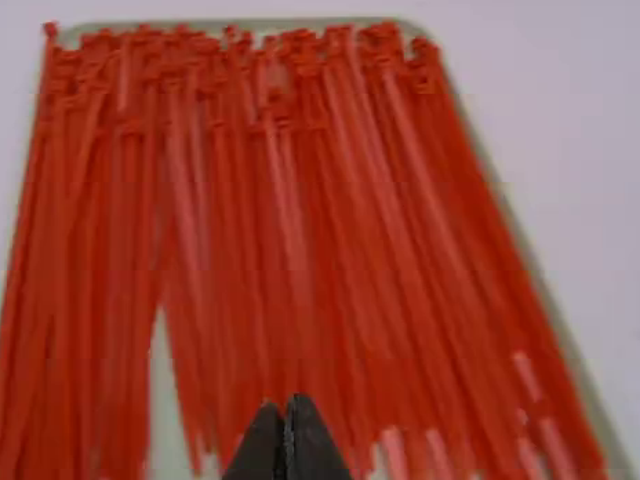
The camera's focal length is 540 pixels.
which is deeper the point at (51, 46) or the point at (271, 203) The point at (51, 46) is the more distant one.
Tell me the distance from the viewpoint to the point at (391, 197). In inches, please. Maybe 11.9 inches.
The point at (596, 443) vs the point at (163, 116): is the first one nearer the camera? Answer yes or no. yes
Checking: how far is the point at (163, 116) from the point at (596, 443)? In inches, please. They're about 11.0 inches apart.
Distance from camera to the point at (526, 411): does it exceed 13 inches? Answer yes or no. no
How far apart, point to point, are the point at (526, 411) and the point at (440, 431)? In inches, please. That's roughly 1.6 inches.
